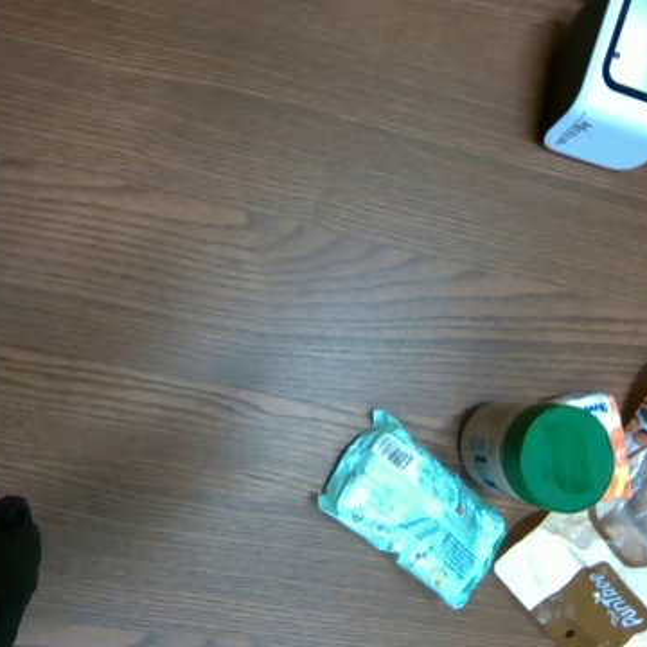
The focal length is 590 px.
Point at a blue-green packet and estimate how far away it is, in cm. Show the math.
Location: (396, 496)
Edge pixels: (345, 454), (492, 564)
Apparent span = sqrt((492 - 345)^2 + (564 - 454)^2) = 184 px
Actual span ≈ 12.2 cm
Distance from the camera = focal length * actual span / apparent span = 590 * 12.2 / 184 = 39.1 cm
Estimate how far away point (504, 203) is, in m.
0.460
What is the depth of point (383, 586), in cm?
40.6
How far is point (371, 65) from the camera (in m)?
0.449
